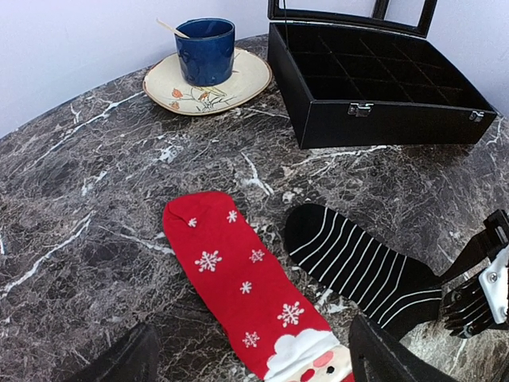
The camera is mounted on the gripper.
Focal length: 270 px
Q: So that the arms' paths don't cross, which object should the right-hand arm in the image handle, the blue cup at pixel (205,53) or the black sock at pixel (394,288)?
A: the black sock
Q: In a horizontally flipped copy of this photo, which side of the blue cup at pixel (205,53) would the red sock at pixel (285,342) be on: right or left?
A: left
